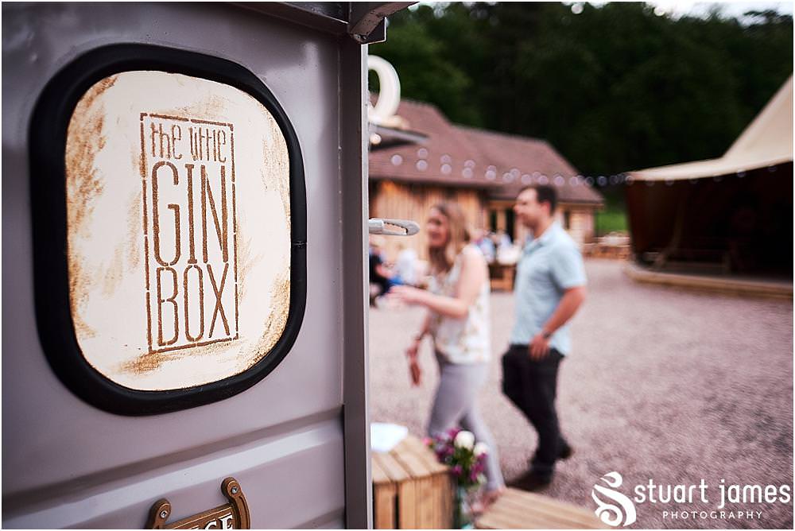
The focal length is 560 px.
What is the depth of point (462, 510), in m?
2.697
